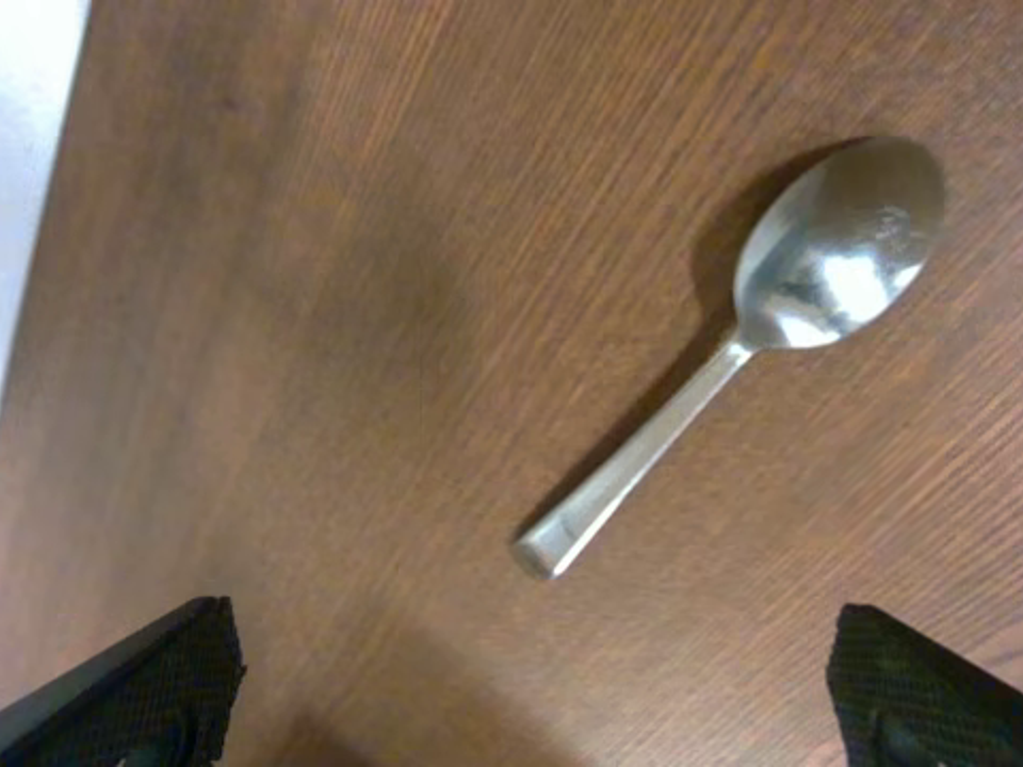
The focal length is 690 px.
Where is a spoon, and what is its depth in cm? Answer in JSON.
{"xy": [836, 252], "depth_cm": 18.6}
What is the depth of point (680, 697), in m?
0.256
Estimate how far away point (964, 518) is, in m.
0.204
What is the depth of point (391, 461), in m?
0.278
